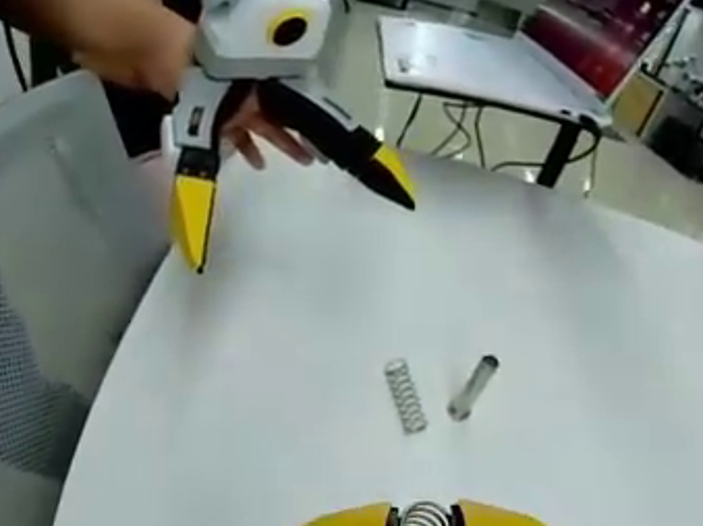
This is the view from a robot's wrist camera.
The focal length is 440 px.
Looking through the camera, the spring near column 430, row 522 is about 11 centimeters away.
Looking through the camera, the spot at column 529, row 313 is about 38 centimeters away.
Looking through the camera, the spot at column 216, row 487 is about 22 centimeters away.
